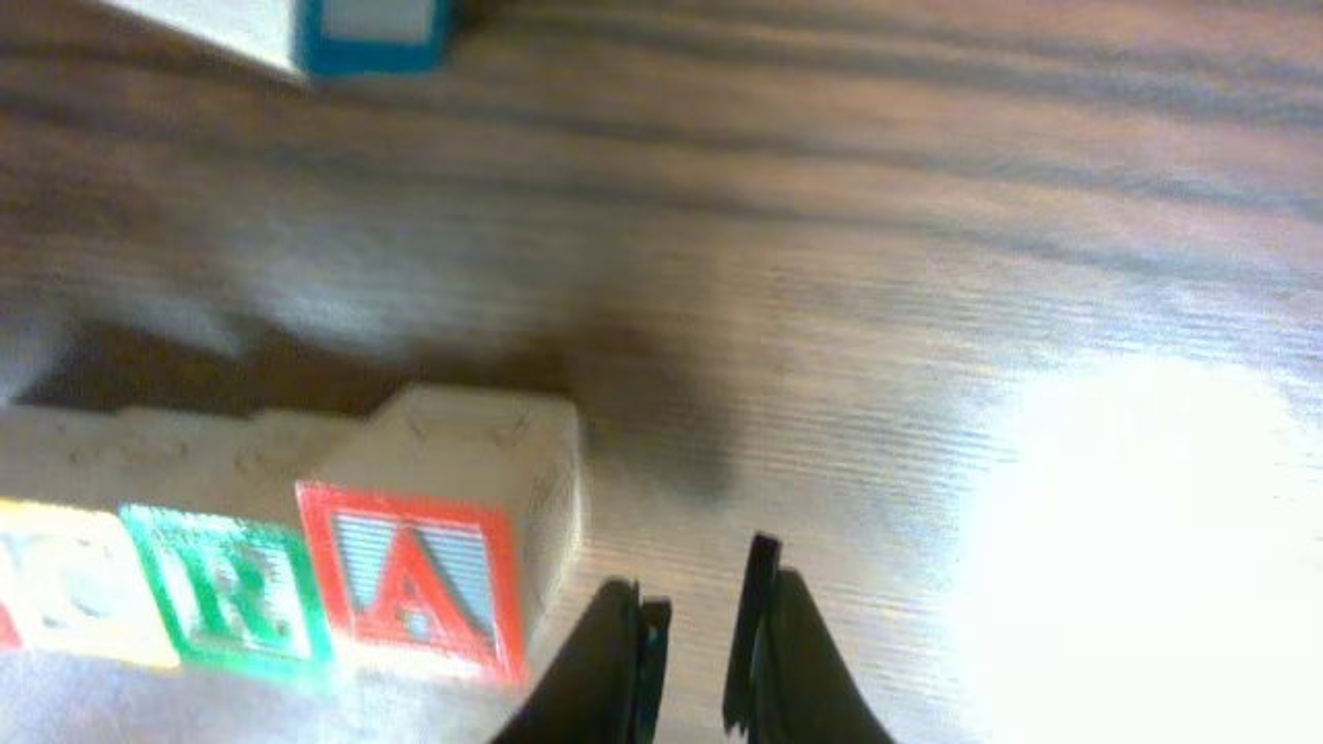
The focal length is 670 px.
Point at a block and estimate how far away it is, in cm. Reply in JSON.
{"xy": [443, 499], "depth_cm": 8.5}
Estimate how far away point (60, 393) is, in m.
0.130
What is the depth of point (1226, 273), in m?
0.083
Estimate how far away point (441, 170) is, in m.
0.098
